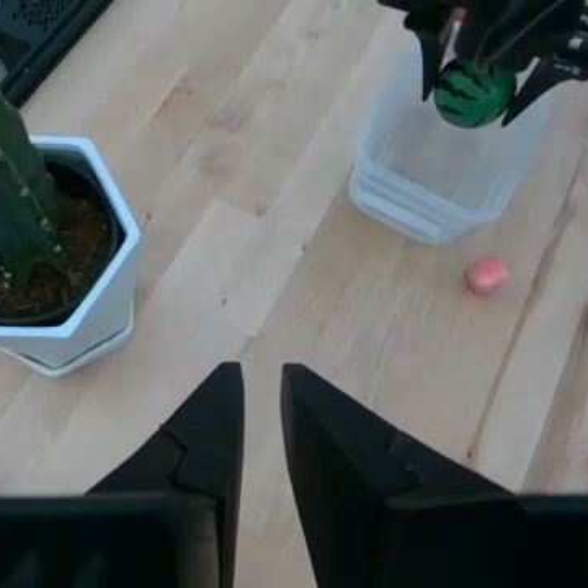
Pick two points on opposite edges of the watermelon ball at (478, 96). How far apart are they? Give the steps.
Physical size ≈ 5.6 cm
Endpoints: (435, 88), (509, 102)
Size in the image = √((509 − 435)² + (102 − 88)²) = 75 px
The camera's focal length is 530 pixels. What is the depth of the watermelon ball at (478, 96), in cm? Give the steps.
Depth = focal length × physical size / size in the image = 530 × 5.6 / 75 = 39.6 cm
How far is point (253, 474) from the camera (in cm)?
39.9
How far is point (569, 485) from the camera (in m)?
0.403
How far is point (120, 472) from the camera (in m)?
0.064
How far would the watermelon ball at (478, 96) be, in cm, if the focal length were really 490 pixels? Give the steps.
Depth = focal length × physical size / size in the image = 490 × 5.6 / 75 = 36.6 cm
